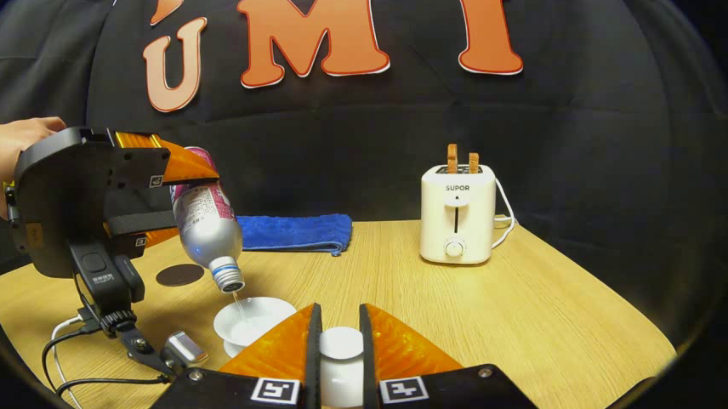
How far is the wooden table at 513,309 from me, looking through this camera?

11.0 inches.

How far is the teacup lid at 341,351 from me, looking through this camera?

4.2 inches.

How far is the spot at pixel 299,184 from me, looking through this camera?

25.5 inches.

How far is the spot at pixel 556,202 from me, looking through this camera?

21.6 inches.

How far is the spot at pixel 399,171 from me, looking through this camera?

23.7 inches.

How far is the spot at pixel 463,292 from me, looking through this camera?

13.4 inches.

